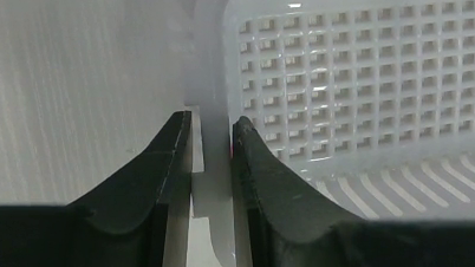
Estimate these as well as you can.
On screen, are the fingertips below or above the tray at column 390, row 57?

In the image, the fingertips are below the tray at column 390, row 57.

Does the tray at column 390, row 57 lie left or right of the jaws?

Right, judging by the image.

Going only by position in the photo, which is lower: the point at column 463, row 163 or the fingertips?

The point at column 463, row 163 is lower in the photo.

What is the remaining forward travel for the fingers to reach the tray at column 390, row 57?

About 1.6 inches.

